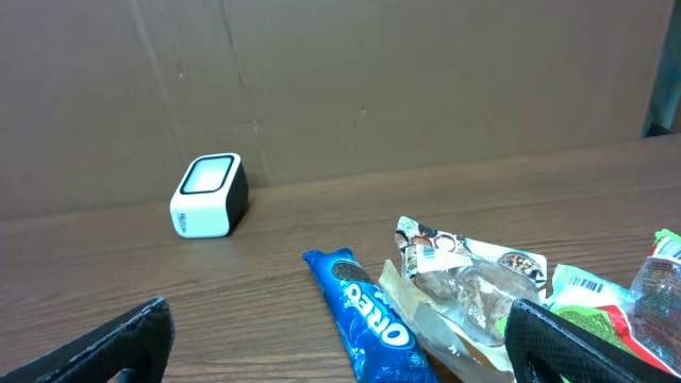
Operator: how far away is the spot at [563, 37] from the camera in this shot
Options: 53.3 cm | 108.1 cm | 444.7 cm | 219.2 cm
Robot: 53.3 cm
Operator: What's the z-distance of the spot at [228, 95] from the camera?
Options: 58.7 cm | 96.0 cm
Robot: 58.7 cm
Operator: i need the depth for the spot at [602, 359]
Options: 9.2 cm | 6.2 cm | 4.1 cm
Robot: 6.2 cm
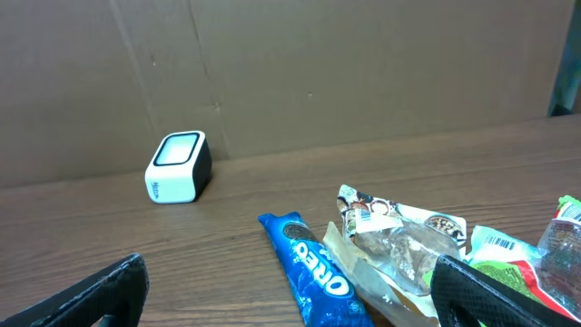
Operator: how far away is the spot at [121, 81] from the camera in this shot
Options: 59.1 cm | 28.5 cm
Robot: 59.1 cm
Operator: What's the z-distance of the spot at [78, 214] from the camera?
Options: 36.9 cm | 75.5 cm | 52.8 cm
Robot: 52.8 cm
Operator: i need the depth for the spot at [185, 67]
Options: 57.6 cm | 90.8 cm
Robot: 57.6 cm
